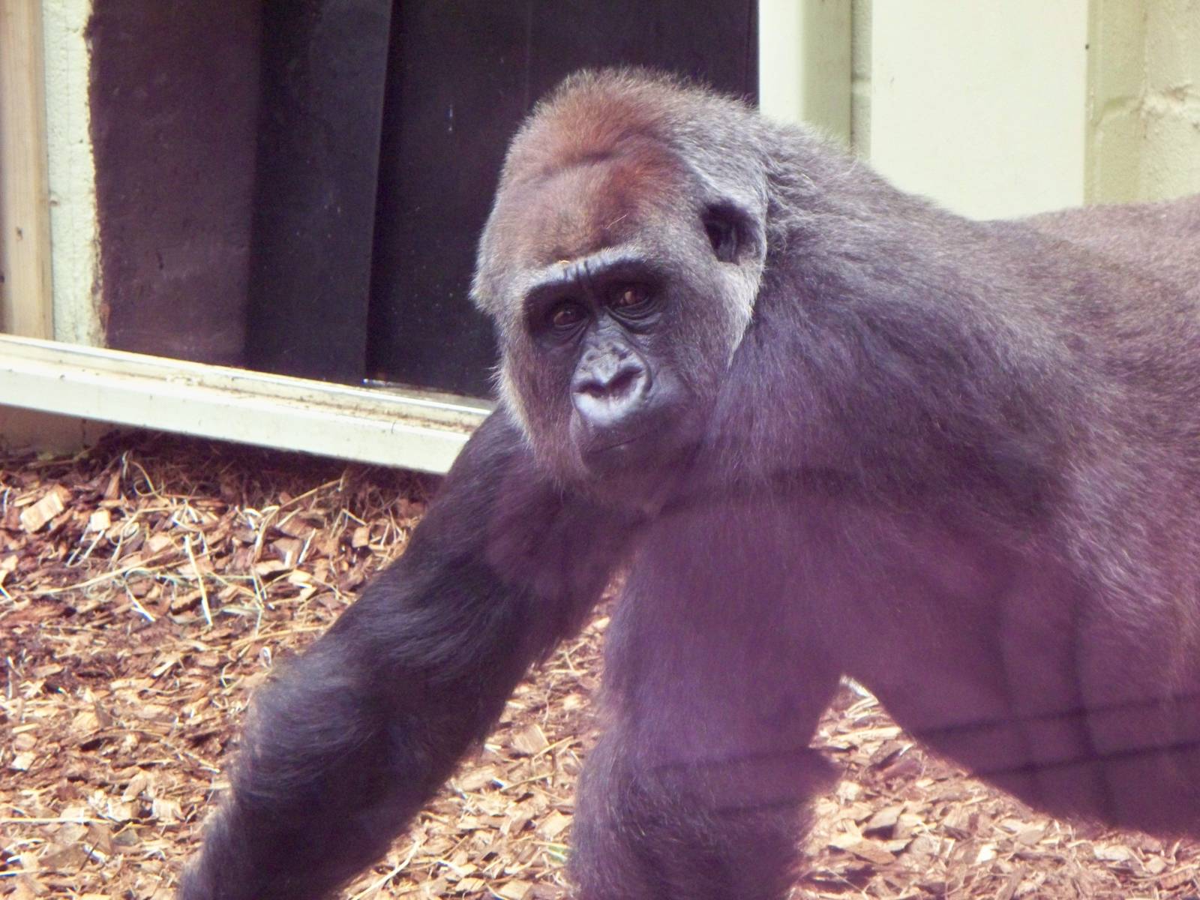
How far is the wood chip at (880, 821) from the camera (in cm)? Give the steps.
Edge pixels: (863, 834), (903, 806)
Actual size ≈ 4.9 cm
Size in pixels = sqrt((903 - 863)^2 + (834 - 806)^2) = 49 px
Focal length ≈ 6060 px
Depth = focal length * actual size / size in pixels = 6060 * 4.9 / 49 = 606.0 cm
